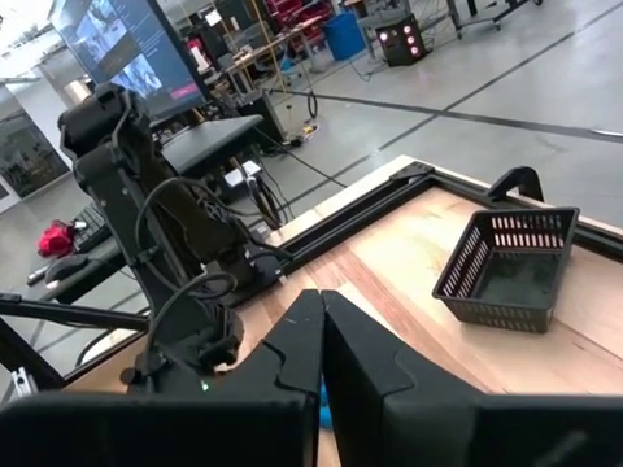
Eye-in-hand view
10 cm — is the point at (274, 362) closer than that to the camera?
Yes.
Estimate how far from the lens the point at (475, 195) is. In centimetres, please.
66.1 cm.
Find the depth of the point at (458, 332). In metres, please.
0.477 m.
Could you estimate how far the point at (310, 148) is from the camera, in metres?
4.223 m.
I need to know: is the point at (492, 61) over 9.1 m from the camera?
No.
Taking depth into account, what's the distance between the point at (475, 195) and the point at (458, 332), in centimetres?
26.4 cm.
